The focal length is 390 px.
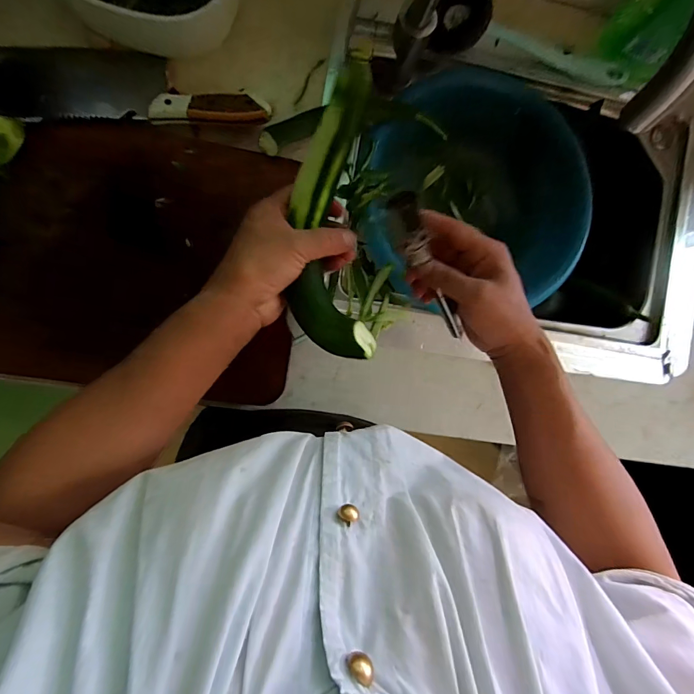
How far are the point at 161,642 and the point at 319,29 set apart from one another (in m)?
0.590

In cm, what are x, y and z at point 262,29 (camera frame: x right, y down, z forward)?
(-10.0, -37.3, 45.3)

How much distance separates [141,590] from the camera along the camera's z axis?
161 mm

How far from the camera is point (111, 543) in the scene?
0.593 ft

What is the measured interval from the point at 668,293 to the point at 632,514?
1.296 feet

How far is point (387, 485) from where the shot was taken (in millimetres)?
233

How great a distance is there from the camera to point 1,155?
380mm

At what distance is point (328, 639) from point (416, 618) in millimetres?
39

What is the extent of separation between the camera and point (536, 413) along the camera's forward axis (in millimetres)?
319

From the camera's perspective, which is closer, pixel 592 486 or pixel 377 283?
pixel 592 486

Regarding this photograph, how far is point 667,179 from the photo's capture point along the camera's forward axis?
1.830 feet

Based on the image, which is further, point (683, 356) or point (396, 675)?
point (683, 356)

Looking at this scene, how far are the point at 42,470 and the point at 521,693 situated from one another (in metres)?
0.274

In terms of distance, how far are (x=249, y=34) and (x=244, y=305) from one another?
38.8cm

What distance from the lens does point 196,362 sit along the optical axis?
0.880 ft

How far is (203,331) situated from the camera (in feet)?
0.848

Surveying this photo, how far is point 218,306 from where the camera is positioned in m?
0.257

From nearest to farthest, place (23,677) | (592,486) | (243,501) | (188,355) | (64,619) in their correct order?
(23,677) < (64,619) < (243,501) < (188,355) < (592,486)

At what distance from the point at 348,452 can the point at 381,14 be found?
520 millimetres

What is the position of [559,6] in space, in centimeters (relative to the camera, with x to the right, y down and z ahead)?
(27.6, -44.5, 51.7)

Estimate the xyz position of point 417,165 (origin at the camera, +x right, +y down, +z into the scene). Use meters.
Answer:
(0.110, -0.287, 0.620)

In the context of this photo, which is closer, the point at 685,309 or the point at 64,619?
the point at 64,619

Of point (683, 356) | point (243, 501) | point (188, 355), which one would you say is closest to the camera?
point (243, 501)
